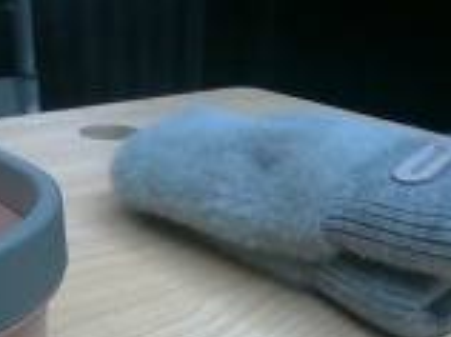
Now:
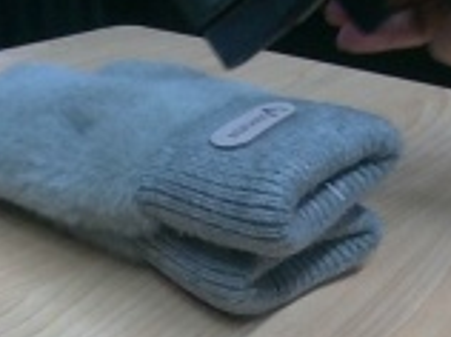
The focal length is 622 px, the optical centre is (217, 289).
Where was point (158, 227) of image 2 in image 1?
[338, 252]
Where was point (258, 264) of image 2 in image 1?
[433, 288]
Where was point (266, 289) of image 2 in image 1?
[433, 316]
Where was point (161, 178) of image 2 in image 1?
[350, 208]
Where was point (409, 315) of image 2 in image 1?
out of view
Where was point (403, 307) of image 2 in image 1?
out of view
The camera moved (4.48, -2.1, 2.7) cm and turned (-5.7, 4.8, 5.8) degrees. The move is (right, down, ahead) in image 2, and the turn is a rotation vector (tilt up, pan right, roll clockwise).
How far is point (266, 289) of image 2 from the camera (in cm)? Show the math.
Same point in image 1: (433, 316)
Lens distortion: small
Corrected for the turn = (433, 316) rotated by (5.7, -4.8, -5.8) degrees = (375, 235)
Disparity in x = 375 - 266 = 109 px
Pixels from centre = 375 - 217 = 158 px
Depth = (focal length * move right - pixels from centre * move ahead) / disparity = (622 * 4.48 - 158 * 2.7) / 109 = (2786.56 - 426.6) / 109 = 2359.96 / 109 = 21.7 cm
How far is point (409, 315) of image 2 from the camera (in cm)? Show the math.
Same point in image 1: out of view, so can't triangulate
Estimated depth ~ 23.3 cm
